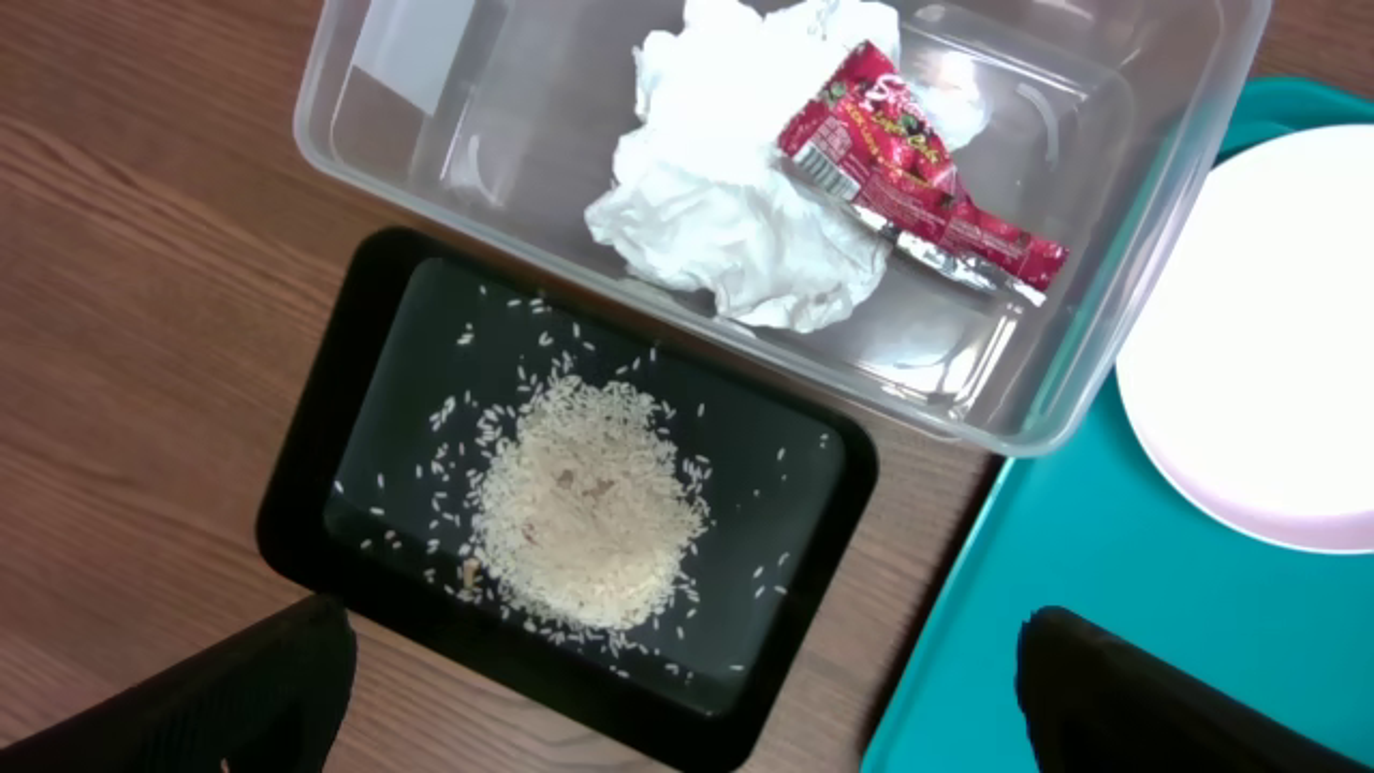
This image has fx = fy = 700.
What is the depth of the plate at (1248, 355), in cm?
31.7
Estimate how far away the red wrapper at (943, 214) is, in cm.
30.9
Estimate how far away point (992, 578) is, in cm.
34.6
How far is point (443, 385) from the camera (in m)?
0.376
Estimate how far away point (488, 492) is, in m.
0.375
